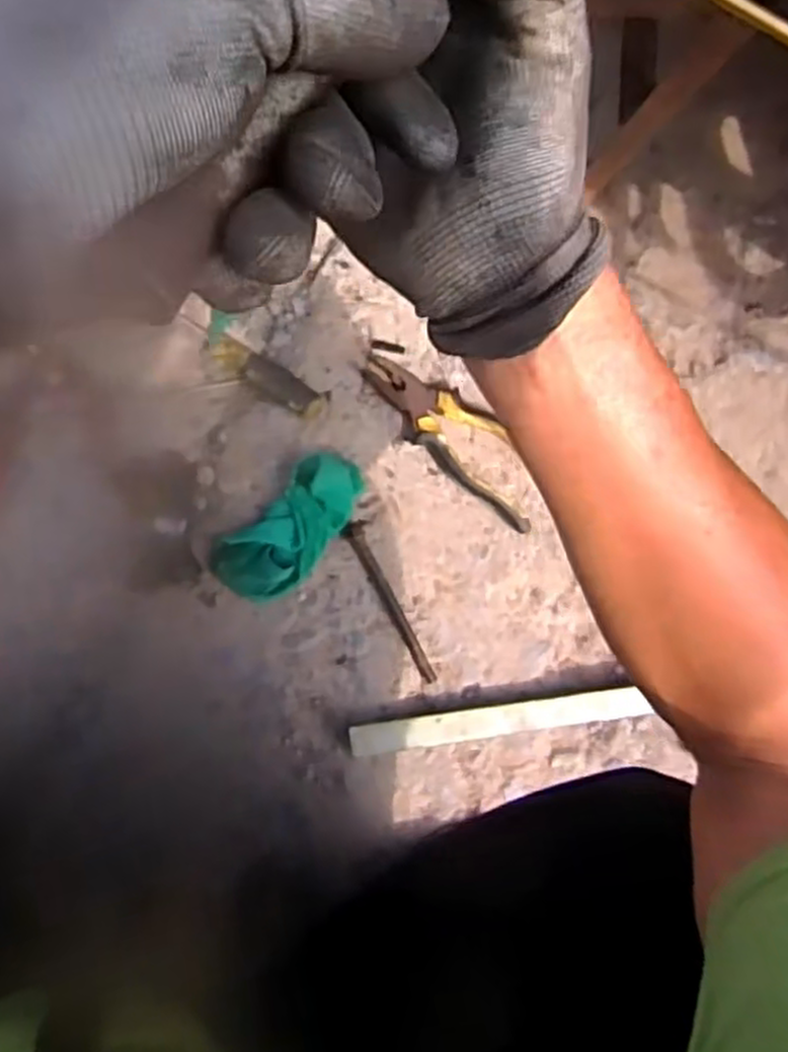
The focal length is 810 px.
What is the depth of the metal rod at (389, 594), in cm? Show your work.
Edge pixels: (352, 521), (427, 684)
Real size: about 15.5 cm
Size in pixels = sqrt((427 - 352)^2 + (684 - 521)^2) = 179 px
Distance from the camera = focal length * real size / size in pixels = 810 * 15.5 / 179 = 70.1 cm
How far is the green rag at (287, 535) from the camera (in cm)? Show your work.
Edge pixels: (230, 590), (358, 466)
Real size: about 15.0 cm
Size in pixels = sqrt((358 - 230)^2 + (590 - 466)^2) = 178 px
Distance from the camera = focal length * real size / size in pixels = 810 * 15.0 / 178 = 68.3 cm
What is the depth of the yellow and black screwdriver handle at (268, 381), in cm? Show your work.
Edge pixels: (210, 344), (320, 410)
Real size: about 10.8 cm
Size in pixels = sqrt((320 - 210)^2 + (410 - 344)^2) = 128 px
Distance from the camera = focal length * real size / size in pixels = 810 * 10.8 / 128 = 68.3 cm
